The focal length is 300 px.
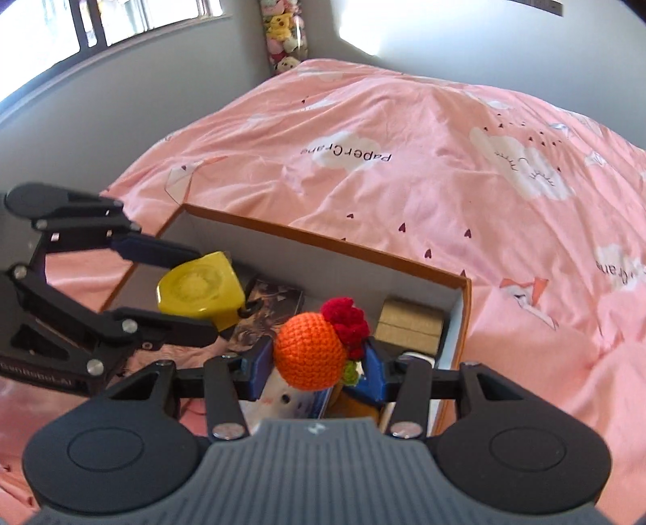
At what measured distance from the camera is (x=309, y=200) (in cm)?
46.8

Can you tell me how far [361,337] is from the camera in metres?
0.133

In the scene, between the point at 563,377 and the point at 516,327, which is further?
the point at 516,327

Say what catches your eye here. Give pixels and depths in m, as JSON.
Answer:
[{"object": "box", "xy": [335, 245], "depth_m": 0.259}, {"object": "dark picture card", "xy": [270, 303], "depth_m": 0.330}, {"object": "yellow case", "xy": [198, 288], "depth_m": 0.162}, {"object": "wooden block", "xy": [409, 324], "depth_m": 0.261}, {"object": "red tuft", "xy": [346, 321], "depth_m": 0.136}]

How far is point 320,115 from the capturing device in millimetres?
569

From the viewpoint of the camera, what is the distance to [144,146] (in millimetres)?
1291

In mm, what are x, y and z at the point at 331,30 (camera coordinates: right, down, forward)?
(78, -1608, 1540)

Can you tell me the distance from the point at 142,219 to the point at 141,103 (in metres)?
1.283

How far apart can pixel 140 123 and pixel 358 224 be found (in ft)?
4.694

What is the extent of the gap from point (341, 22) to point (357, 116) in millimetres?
1592

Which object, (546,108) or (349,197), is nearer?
(349,197)

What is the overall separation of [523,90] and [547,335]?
1772 millimetres

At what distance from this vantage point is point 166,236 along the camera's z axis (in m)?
0.293

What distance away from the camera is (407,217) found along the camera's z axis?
0.418 meters

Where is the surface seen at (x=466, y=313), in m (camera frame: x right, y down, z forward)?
(0.110, 0.031, 0.206)

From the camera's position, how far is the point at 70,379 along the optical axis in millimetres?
79

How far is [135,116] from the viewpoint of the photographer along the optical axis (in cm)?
116.3

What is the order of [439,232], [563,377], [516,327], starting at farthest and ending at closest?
[439,232] > [516,327] > [563,377]
